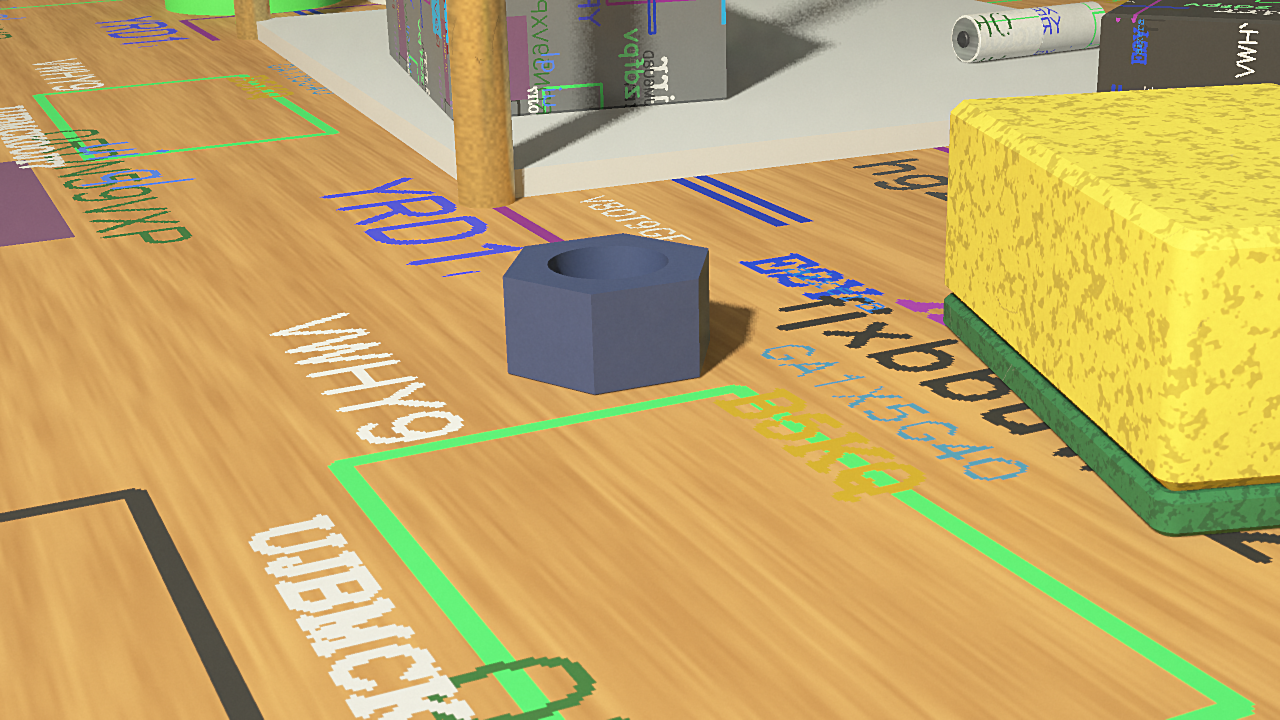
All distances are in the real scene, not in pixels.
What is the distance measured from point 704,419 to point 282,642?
8.6 centimetres

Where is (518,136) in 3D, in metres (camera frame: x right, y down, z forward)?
(-0.031, -0.057, 0.435)

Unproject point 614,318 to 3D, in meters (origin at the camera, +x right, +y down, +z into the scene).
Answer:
(-0.004, -0.007, 0.271)

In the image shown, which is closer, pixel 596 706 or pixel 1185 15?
pixel 596 706

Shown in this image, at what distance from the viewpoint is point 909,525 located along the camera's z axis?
8.86 inches

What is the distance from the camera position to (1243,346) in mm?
211

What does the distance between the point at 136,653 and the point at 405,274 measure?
0.154 m

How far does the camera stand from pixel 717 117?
17.76 inches

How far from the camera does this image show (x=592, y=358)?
0.892 feet

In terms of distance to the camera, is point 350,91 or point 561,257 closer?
point 561,257

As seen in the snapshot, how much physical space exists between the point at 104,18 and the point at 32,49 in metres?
0.082

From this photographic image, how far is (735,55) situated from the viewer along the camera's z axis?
1.789 ft

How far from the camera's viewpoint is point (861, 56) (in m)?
0.537

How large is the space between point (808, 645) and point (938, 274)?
152 millimetres

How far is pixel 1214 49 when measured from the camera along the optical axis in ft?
1.290

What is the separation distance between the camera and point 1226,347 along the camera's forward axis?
21.1 centimetres

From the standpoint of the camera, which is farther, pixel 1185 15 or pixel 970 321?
pixel 1185 15
